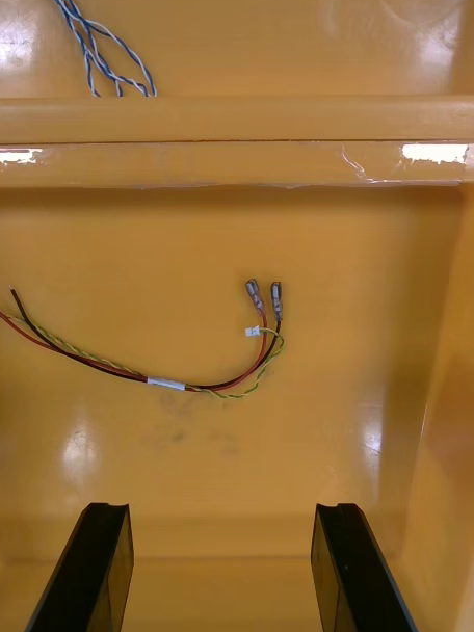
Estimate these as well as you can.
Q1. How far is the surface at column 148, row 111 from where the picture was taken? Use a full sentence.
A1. The depth of the surface at column 148, row 111 is 0.148 meters.

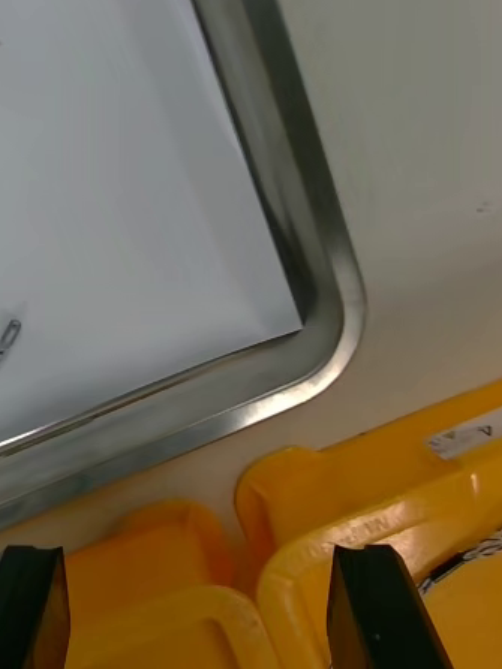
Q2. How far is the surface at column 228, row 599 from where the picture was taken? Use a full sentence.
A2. The depth of the surface at column 228, row 599 is 0.231 meters.

